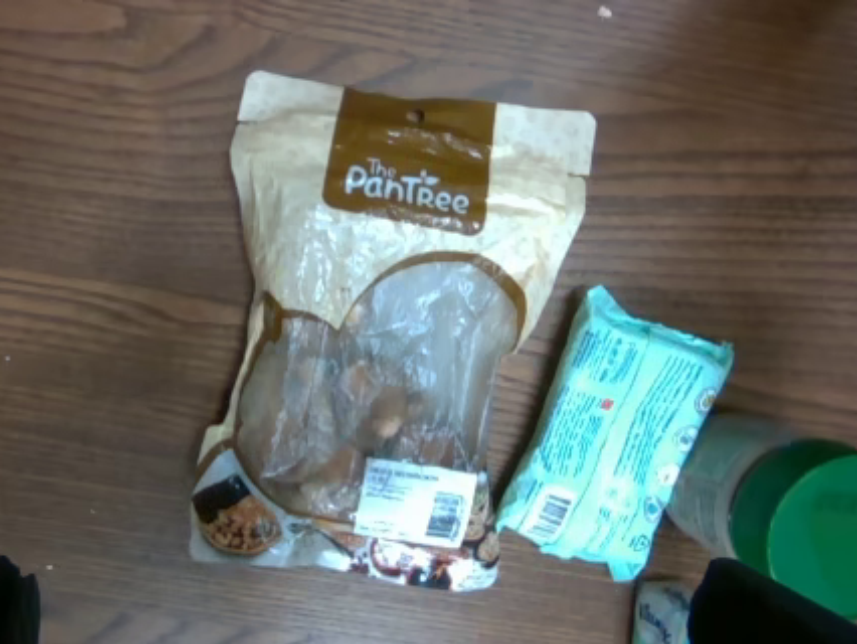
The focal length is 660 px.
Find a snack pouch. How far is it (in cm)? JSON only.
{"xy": [413, 198], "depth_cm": 27.8}
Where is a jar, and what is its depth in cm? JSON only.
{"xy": [793, 504], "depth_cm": 24.2}
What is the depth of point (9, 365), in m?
0.31
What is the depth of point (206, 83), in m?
0.30
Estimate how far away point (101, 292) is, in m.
0.31
